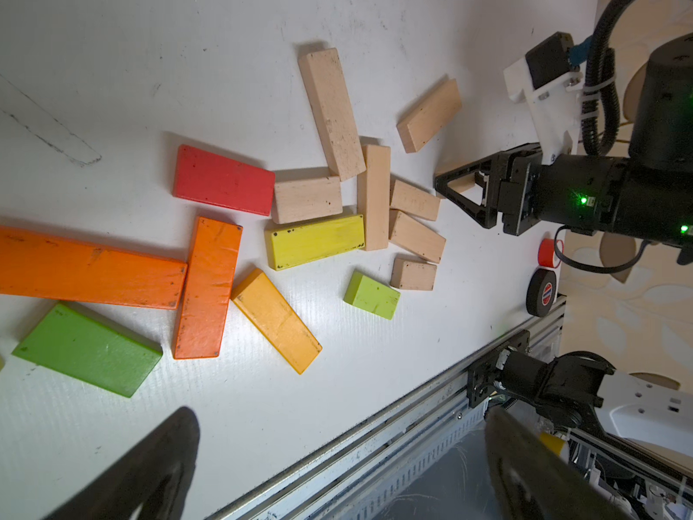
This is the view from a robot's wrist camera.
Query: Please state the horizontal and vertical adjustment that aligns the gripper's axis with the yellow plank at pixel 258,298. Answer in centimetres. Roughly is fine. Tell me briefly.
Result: Move 6 centimetres to the left and 3 centimetres down.
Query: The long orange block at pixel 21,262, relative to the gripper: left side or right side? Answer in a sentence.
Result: The long orange block at pixel 21,262 lies to the gripper's left.
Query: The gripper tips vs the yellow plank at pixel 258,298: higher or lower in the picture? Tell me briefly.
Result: The gripper tips are lower in the picture.
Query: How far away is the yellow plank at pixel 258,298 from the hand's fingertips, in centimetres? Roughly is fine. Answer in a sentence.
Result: The Euclidean distance from the gripper fingertips to the yellow plank at pixel 258,298 is 13 centimetres.
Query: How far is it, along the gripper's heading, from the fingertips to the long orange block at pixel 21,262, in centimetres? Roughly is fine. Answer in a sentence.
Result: Counting only the direction the gripper points, the long orange block at pixel 21,262 is ahead of the jaw tips by 6 centimetres.
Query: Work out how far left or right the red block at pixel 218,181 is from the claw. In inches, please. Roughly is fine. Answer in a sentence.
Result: Measured left/right from the fingertips, the red block at pixel 218,181 sits 3 inches to the left.
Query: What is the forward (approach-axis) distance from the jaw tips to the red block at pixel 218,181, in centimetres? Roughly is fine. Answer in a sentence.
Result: Along the gripper's pointing direction, the red block at pixel 218,181 lies ahead of the fingertips by 12 centimetres.
